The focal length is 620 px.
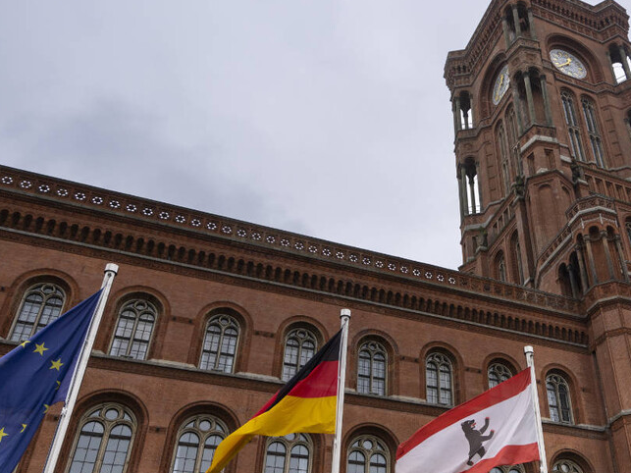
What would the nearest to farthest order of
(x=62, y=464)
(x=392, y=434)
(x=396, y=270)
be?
(x=62, y=464)
(x=392, y=434)
(x=396, y=270)

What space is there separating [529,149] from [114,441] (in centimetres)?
3233

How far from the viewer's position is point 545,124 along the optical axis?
42.2 meters

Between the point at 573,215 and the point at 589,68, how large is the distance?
81.1ft

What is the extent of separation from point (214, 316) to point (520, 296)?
44.7 ft

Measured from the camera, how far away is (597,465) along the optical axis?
23946 millimetres

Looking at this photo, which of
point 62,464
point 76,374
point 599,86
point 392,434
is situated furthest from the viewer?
point 599,86

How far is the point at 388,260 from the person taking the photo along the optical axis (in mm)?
26139

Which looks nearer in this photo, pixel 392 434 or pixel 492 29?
pixel 392 434

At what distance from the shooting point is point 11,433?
11482 mm

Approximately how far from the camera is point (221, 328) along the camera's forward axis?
73.3ft

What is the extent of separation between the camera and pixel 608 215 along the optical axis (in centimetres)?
2978

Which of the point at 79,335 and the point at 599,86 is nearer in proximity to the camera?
the point at 79,335

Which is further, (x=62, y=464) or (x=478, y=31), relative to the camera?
(x=478, y=31)

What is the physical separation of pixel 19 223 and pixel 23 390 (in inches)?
437

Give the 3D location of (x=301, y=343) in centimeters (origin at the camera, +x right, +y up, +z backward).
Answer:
(-50, -398, -2306)

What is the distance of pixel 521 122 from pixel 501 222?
23.5ft

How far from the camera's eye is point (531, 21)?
49211 millimetres

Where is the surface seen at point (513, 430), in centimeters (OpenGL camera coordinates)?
(441, -431, -1375)

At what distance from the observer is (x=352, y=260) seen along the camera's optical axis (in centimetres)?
2549

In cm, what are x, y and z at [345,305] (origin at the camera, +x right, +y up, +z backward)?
(119, -270, -2428)

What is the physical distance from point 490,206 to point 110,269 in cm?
3753

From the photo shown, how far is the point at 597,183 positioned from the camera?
134 ft
